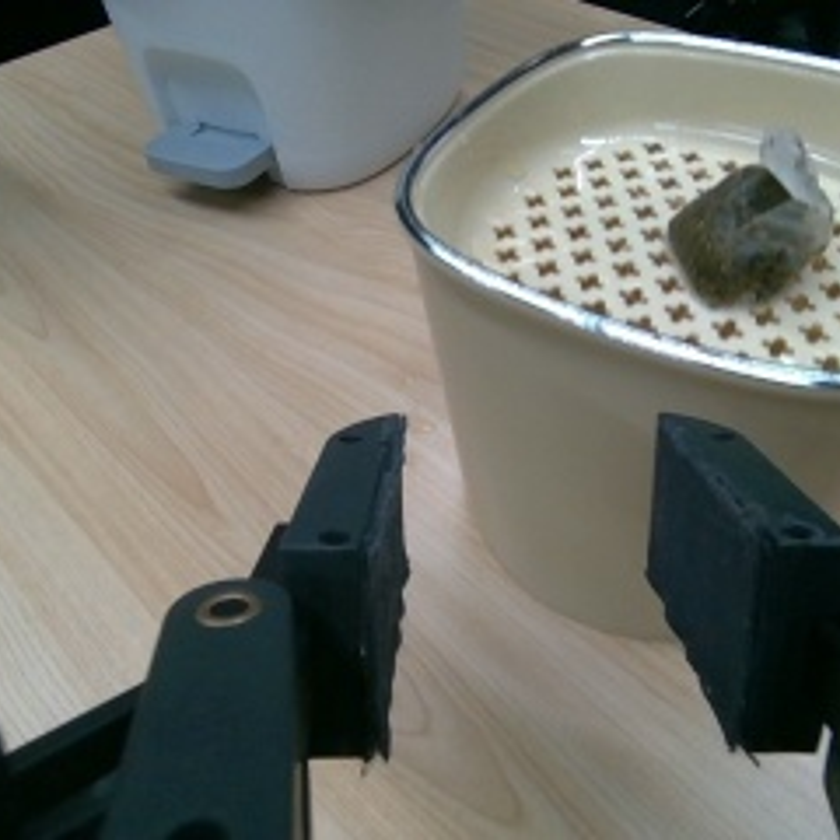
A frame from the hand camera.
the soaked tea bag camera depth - 7.7 in
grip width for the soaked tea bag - 1.2 in
